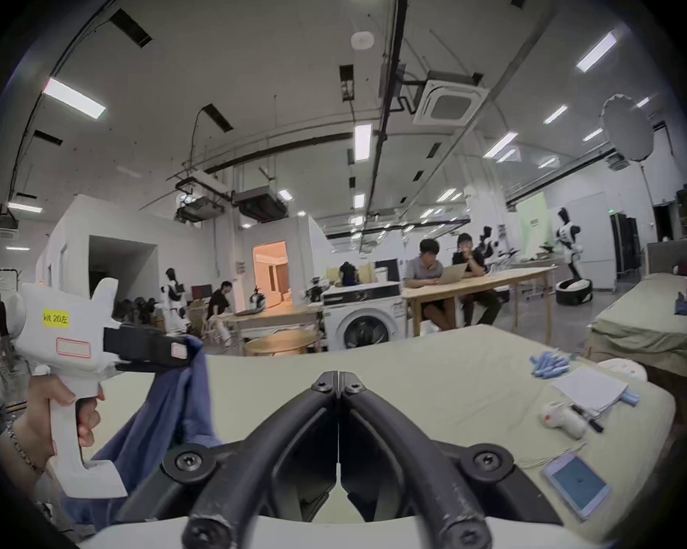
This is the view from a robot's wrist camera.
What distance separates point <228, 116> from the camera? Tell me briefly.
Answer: I'd say 3.95 m.
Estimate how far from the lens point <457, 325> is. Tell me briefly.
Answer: Roughly 2.22 m.
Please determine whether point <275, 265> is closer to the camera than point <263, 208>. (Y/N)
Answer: N
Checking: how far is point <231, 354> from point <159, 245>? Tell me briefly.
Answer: Close to 3.41 m.
